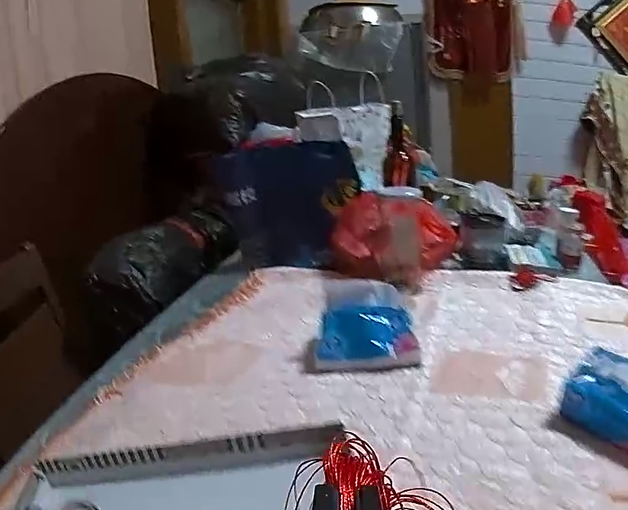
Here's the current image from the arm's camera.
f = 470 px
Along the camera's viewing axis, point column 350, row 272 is 0.87 m out.
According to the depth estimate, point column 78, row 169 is 1.24 m from the camera.
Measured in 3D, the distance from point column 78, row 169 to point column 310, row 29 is 1.24 m.
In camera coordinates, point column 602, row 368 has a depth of 0.42 m.
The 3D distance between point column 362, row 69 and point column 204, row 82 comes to 0.78 m.
